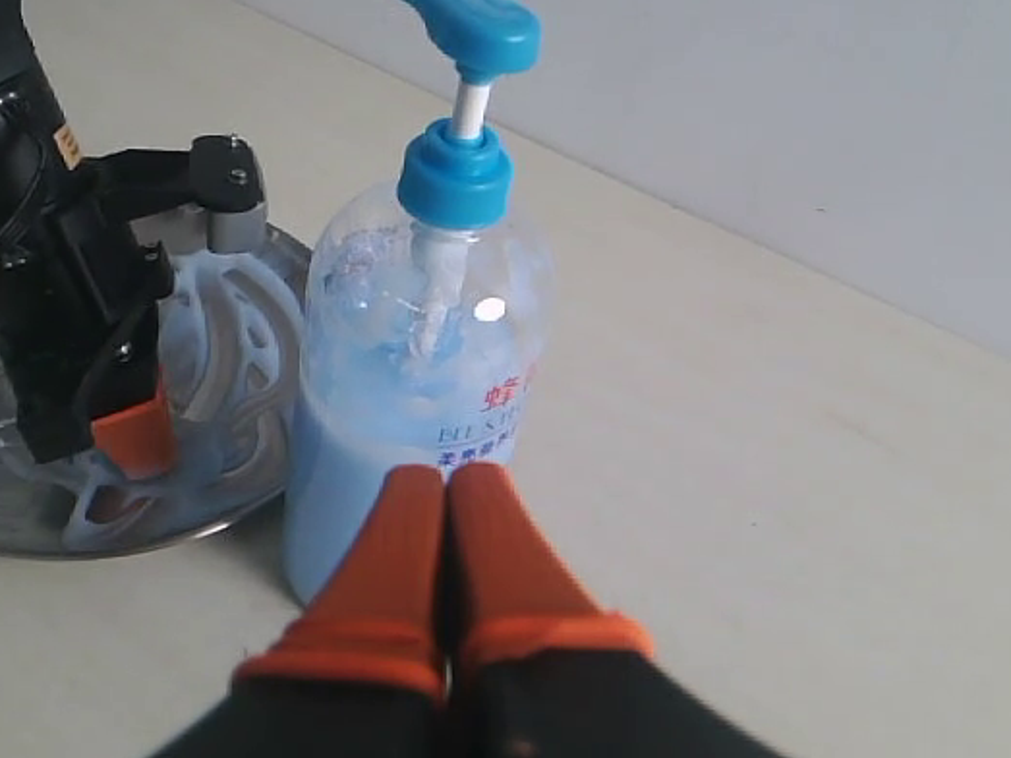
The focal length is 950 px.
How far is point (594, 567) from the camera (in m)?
0.45
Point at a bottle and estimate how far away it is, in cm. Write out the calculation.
Position in the image: (430, 281)
Opposite edges: (309, 276), (546, 309)
Apparent span = sqrt((546 - 309)^2 + (309 - 276)^2) = 239 px
Physical span: about 8.3 cm
Depth = focal length * physical span / apparent span = 950 * 8.3 / 239 = 33.0 cm
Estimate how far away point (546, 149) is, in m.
0.74
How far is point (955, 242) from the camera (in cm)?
60.9
